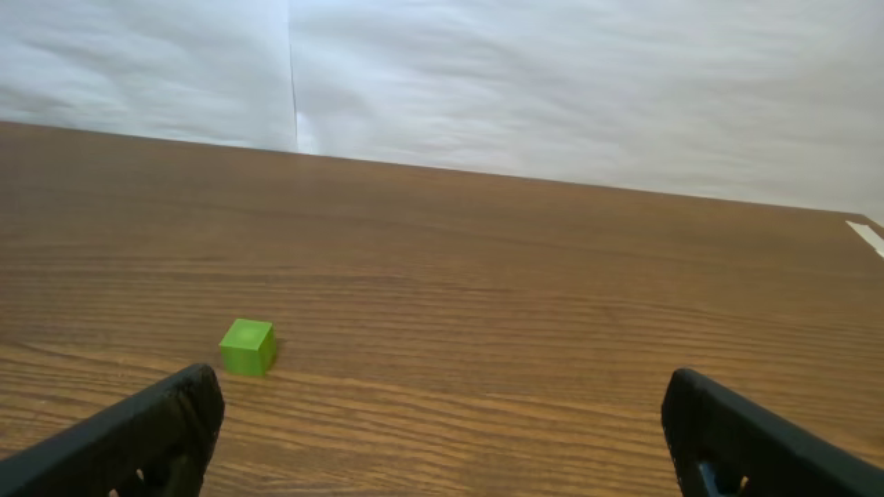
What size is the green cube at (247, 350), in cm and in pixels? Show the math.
True size ≈ 3.7 cm
Endpoints: (247, 319), (247, 374)
Size in pixels = 374 − 319 = 55 px
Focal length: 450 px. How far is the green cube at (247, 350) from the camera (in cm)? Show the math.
Distance from the camera = focal length × true size / size in pixels = 450 × 3.7 / 55 = 30.3 cm
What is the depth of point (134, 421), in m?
0.073
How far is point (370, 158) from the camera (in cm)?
62.7
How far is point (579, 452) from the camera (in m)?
0.277
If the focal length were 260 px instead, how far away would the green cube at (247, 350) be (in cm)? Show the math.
Distance from the camera = focal length × true size / size in pixels = 260 × 3.7 / 55 = 17.5 cm
